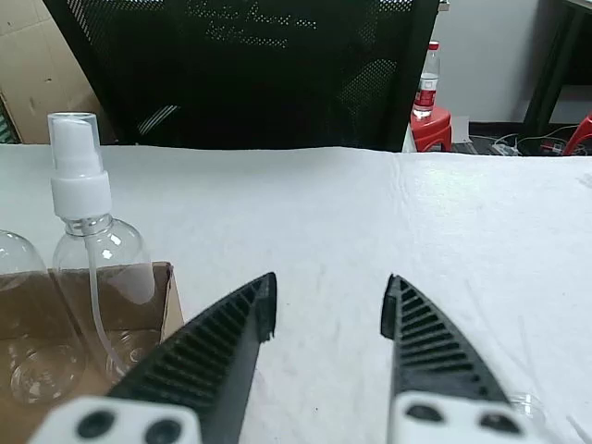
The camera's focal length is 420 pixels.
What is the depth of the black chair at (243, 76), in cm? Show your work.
Physical size ≈ 45.6 cm
Endpoints: (86, 76), (420, 76)
Size in pixels = 420 − 86 = 334 px
Depth = focal length × physical size / size in pixels = 420 × 45.6 / 334 = 57.3 cm
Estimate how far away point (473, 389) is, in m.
0.084
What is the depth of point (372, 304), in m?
0.281
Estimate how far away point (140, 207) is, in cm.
37.2
